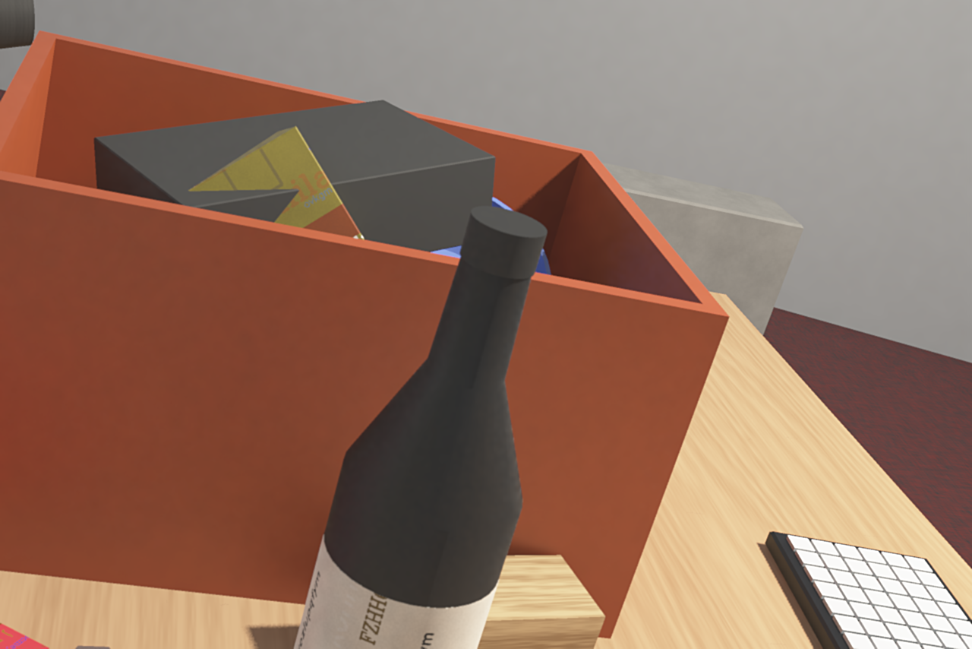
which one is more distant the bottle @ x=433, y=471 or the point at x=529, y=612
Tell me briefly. The point at x=529, y=612 is farther.
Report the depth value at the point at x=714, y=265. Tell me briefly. Estimated at 82.7 inches.
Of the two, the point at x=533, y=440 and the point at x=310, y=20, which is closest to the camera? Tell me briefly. That would be the point at x=533, y=440.
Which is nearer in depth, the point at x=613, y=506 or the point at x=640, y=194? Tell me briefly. The point at x=613, y=506, it seems.
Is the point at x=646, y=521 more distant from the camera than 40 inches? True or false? False.
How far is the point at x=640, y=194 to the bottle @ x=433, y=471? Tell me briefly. Around 61.4 inches, point to point.
